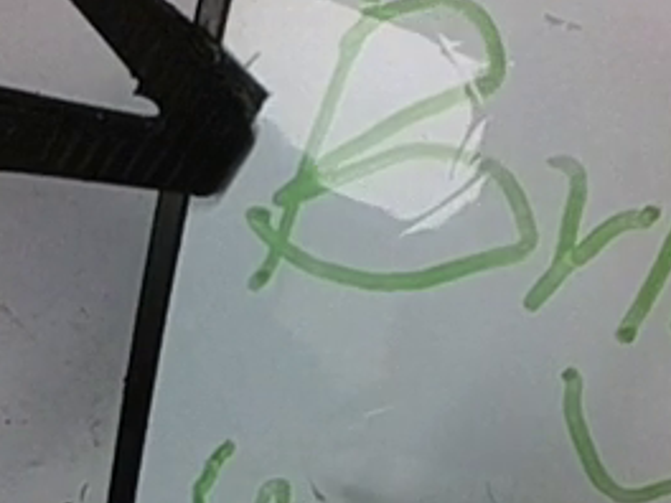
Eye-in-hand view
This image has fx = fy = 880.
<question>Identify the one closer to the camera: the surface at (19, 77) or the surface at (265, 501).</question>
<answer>surface at (265, 501)</answer>
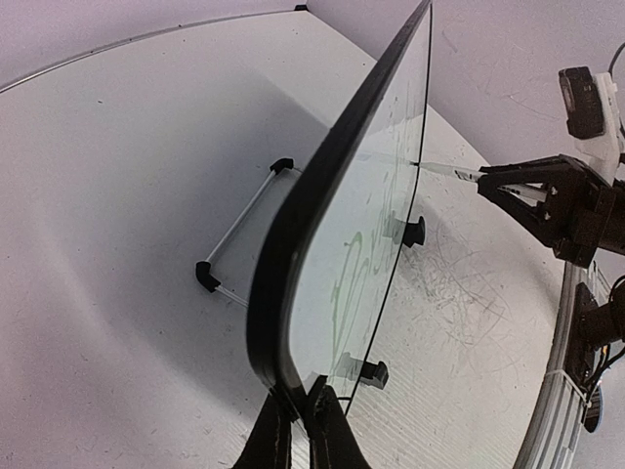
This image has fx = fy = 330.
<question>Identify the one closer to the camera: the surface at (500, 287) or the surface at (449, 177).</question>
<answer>surface at (500, 287)</answer>
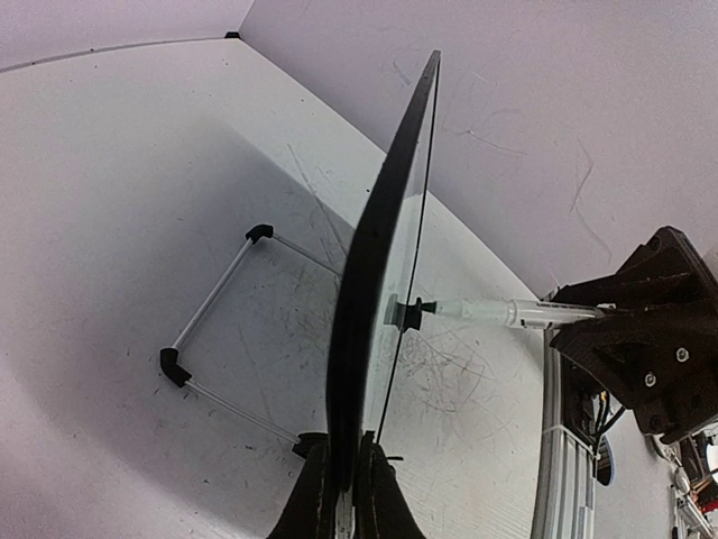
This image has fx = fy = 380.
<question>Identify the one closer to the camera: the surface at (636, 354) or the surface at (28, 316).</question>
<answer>surface at (636, 354)</answer>
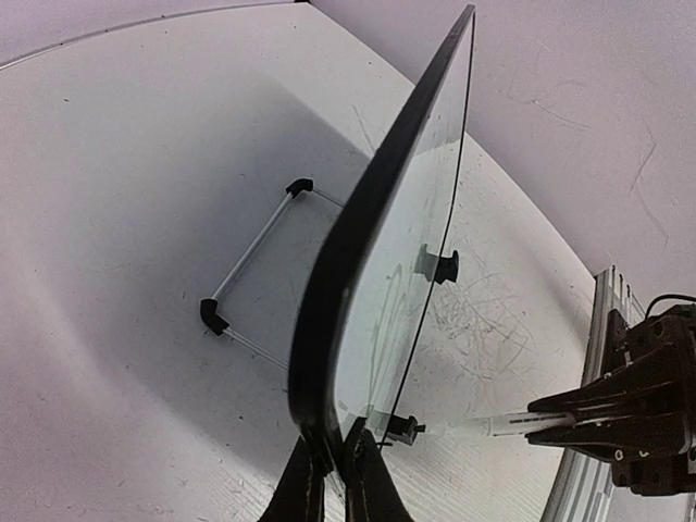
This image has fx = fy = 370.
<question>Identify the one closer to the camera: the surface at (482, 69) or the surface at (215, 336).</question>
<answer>surface at (215, 336)</answer>
